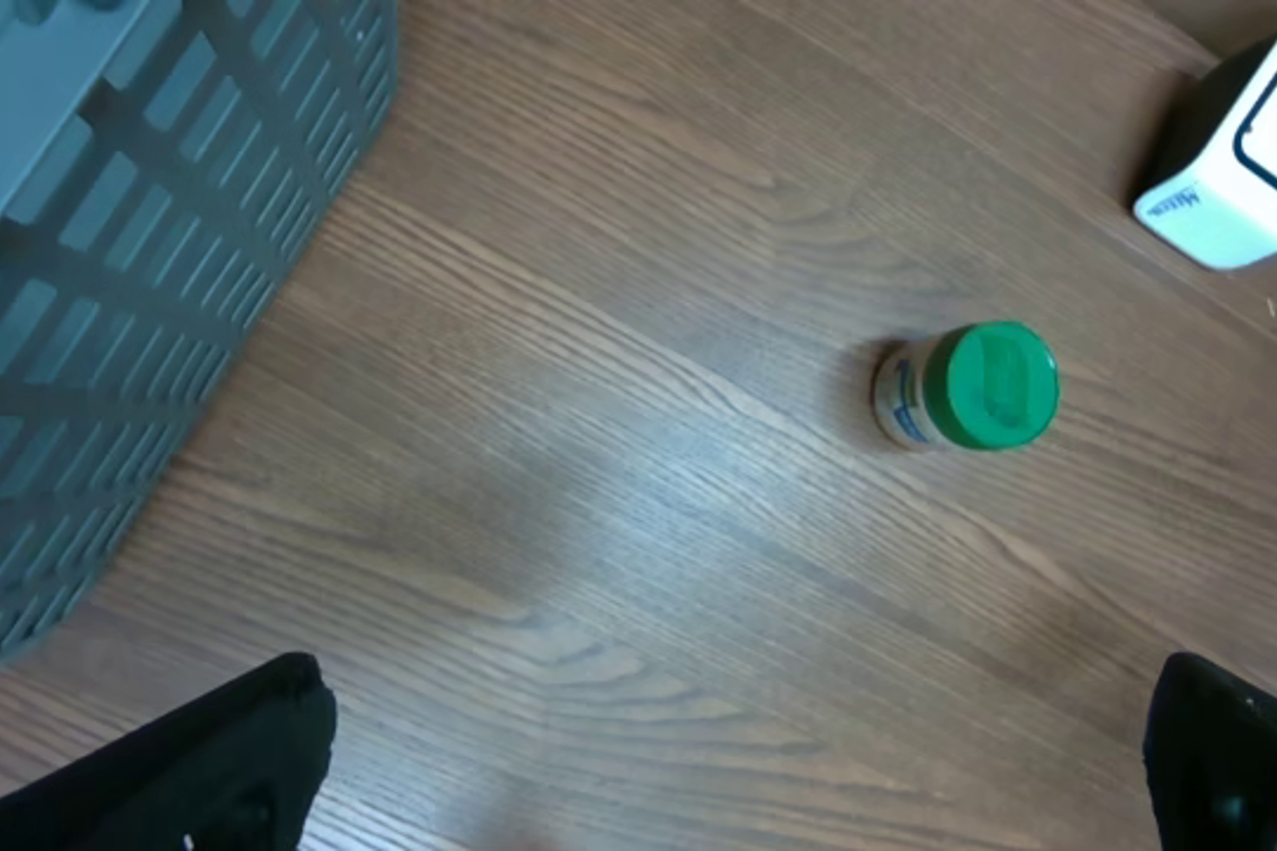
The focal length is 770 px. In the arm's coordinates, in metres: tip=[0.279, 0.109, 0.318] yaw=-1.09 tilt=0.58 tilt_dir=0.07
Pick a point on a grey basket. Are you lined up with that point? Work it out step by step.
Grey basket: at (161, 121)
Spot straight below the gripper: (547, 531)
Error right in the picture ~ -0.109 m
Error up in the picture ~ 0.115 m
Picture right, in the arm's axes = (cos(yaw), sin(yaw)) = (cos(-1.09), sin(-1.09)) = (0.462, -0.887)
Picture up, in the arm's axes = (-sin(yaw), cos(yaw)) = (0.887, 0.462)
Move = error right * picture right + error up * picture up = -0.109 * (0.462, -0.887) + 0.115 * (0.887, 0.462) = (0.052, 0.150) m
Target = tip + move = (0.279, 0.109) + (0.052, 0.150) = (0.331, 0.259) m
Length of the move = sqrt(0.052**2 + 0.150**2) = 0.159 m
Lined up (within 0.02 m)? 0.159 >= 0.02, so no
